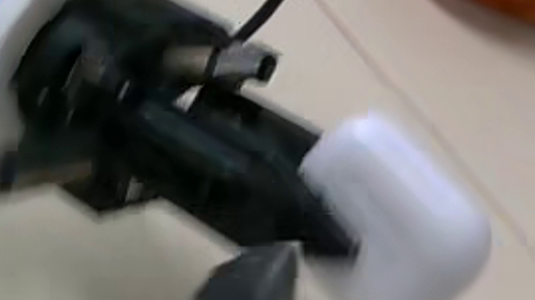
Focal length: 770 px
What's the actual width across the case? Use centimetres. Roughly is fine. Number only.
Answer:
6
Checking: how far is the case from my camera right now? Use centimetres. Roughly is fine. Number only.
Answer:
21
